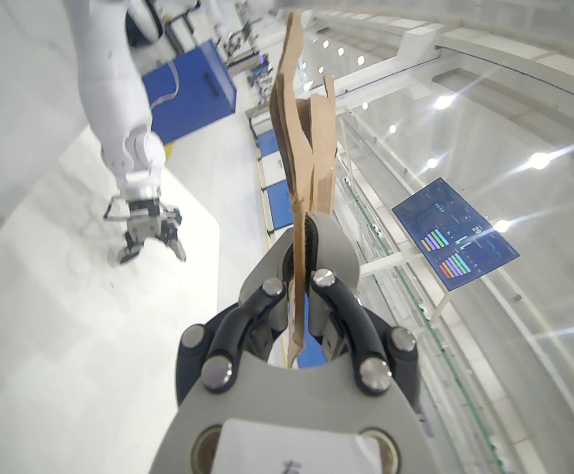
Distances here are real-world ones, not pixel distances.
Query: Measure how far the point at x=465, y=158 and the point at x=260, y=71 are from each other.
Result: 207.8 inches
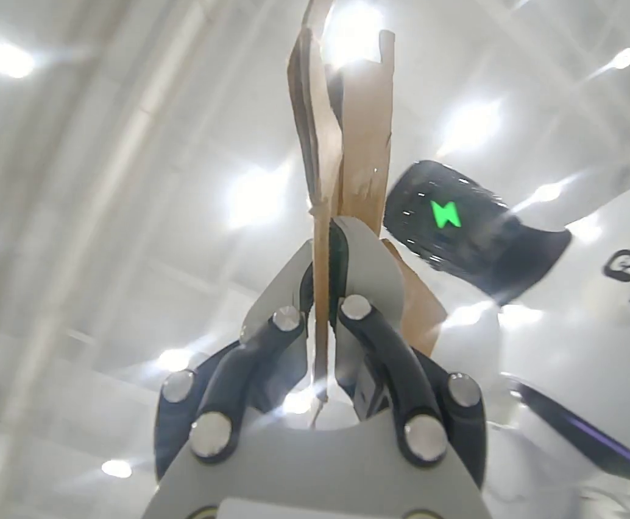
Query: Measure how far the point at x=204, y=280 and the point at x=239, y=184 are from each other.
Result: 71.6 inches
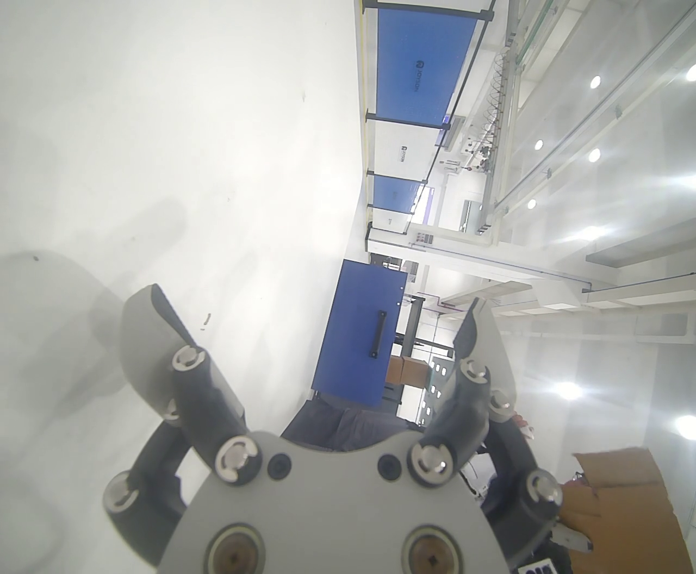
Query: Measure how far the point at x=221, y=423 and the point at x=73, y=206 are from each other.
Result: 3.4 inches
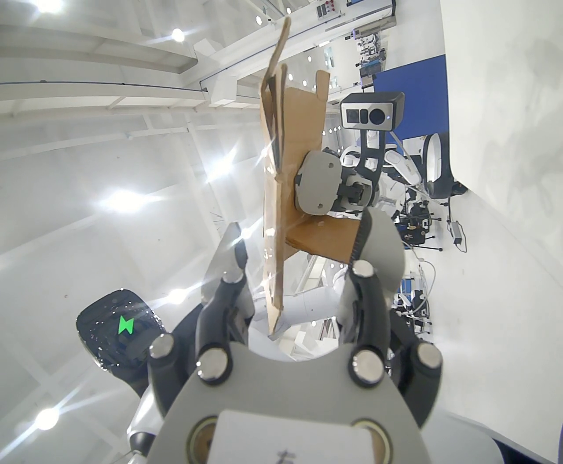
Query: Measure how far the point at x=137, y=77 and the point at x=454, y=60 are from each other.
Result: 234.1 inches
